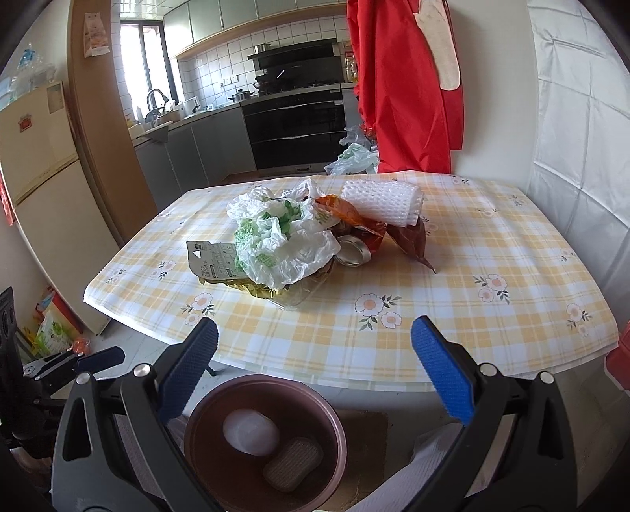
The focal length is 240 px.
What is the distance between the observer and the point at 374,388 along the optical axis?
0.23 meters

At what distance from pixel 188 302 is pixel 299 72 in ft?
7.92

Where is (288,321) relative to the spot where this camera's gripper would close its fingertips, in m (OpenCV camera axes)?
(-0.038, 0.057, 0.190)

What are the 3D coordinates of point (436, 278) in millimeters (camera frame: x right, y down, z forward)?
(183, 39, 336)

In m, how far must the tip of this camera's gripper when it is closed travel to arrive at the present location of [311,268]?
0.15

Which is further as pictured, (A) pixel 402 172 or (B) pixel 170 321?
(A) pixel 402 172

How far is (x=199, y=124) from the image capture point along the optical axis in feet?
5.65

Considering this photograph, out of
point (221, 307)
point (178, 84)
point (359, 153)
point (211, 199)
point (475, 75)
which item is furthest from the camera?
point (178, 84)

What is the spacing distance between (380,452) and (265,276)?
0.55m

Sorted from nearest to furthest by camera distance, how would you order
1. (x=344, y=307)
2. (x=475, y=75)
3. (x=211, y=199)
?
(x=344, y=307) < (x=475, y=75) < (x=211, y=199)

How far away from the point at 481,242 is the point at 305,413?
46.5cm

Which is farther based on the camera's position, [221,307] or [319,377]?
[221,307]

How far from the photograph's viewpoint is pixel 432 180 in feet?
1.95

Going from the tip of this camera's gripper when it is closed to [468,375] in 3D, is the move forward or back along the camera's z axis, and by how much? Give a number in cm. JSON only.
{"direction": "back", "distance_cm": 6.6}

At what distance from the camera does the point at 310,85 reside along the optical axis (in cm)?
181.5

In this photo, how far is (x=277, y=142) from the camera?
6.647ft

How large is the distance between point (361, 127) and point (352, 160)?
38.8 centimetres

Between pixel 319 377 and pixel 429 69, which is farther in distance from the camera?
pixel 429 69

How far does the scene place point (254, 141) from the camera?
2039 mm

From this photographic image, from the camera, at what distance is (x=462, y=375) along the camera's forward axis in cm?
6.5

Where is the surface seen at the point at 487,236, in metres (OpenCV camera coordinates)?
(0.337, -0.032, 0.390)

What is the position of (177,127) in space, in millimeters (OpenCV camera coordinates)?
(-1067, -967, 1467)

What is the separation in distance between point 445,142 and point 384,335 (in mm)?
548

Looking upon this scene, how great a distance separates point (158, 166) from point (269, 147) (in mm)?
1047

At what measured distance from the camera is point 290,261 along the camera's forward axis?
0.903ft

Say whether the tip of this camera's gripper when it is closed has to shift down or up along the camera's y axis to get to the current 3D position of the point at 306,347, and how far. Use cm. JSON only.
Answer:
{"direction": "down", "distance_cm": 8.0}

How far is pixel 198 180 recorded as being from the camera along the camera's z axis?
1814 millimetres
